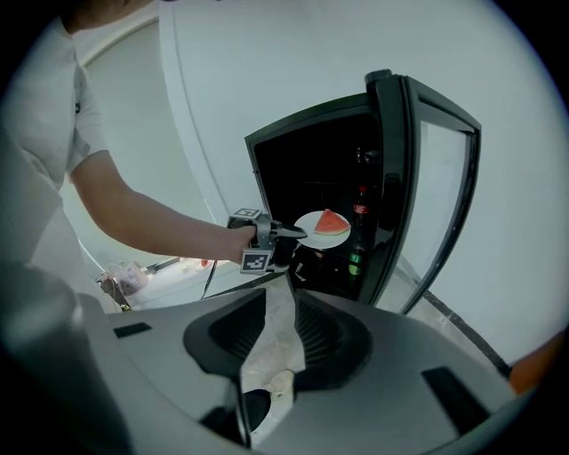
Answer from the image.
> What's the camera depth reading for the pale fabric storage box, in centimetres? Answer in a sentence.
I can't spot any pale fabric storage box.
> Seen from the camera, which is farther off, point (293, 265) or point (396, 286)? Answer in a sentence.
My answer is point (396, 286).
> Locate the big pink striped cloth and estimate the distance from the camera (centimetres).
I can't tell, because I don't see any big pink striped cloth.
